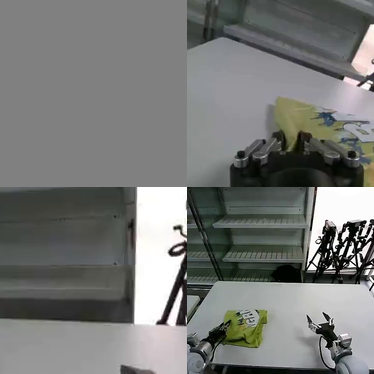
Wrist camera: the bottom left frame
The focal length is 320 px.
- In terms of distance from the camera, does the spot at [17, 320] exceed the spot at [170, 316]?
= no
- So how far away from us is the spot at [105, 199] in this picture, in feet? Just the number.
= 4.5
- What's the z-distance of the spot at [129, 234] from the camera, in feet? Just the number.
= 4.4
- Check whether the distance from the camera to the spot at [67, 242] is below 2.5ft.
= no
